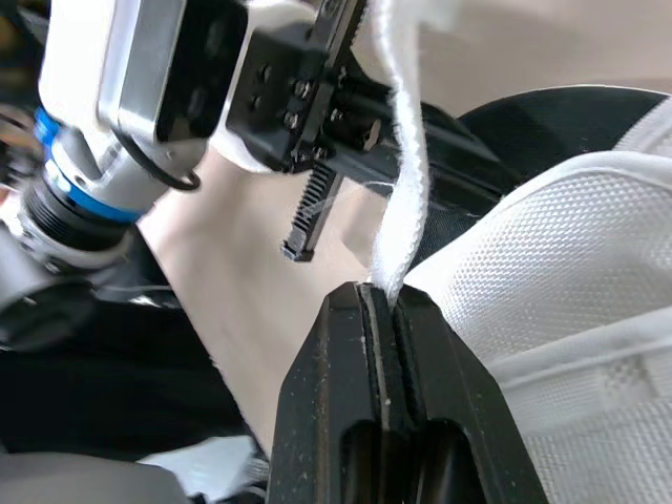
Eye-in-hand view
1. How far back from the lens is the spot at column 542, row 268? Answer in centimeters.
around 9.9 cm
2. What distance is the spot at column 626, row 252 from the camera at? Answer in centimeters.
around 8.9 cm
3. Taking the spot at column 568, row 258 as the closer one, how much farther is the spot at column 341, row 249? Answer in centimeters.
around 10.9 cm
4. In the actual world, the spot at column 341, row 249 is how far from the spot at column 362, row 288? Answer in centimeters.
around 12.0 cm
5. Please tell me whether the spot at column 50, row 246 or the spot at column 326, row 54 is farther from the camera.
the spot at column 50, row 246
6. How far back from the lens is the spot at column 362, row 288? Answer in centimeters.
around 8.6 cm
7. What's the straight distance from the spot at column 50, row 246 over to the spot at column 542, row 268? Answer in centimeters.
around 24.2 cm
